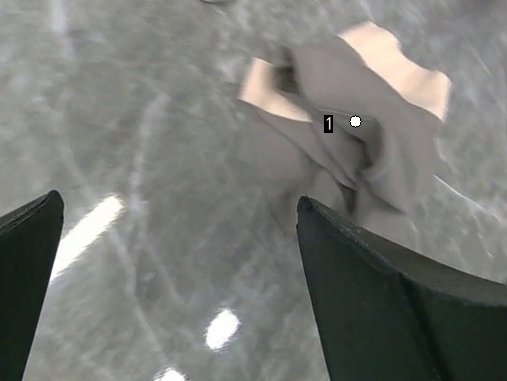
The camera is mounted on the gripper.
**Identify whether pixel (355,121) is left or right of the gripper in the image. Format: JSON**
{"estimate": "right"}

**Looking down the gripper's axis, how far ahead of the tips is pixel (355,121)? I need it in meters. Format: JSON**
{"estimate_m": 0.149}

